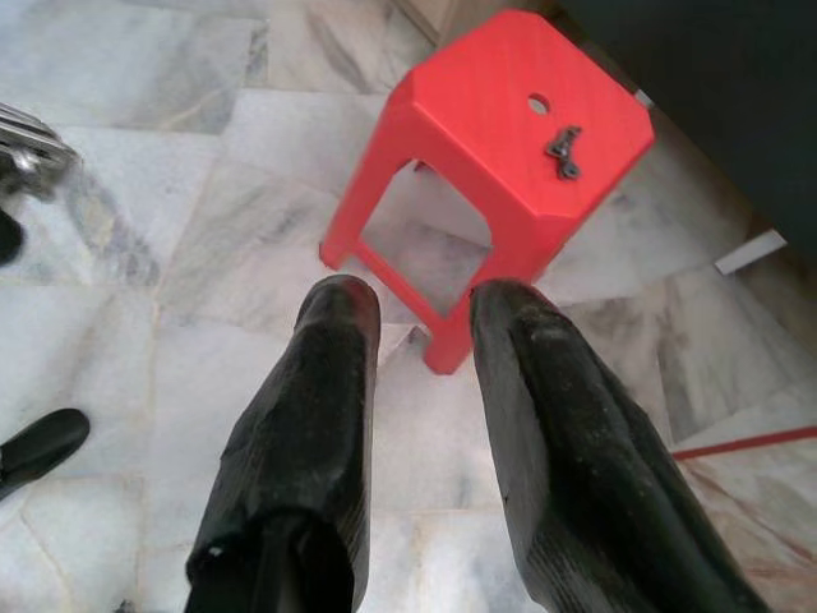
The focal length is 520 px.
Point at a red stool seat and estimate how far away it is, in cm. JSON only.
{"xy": [457, 115], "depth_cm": 59.1}
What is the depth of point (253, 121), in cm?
105.0
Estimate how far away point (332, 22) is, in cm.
119.9
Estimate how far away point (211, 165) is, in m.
0.99
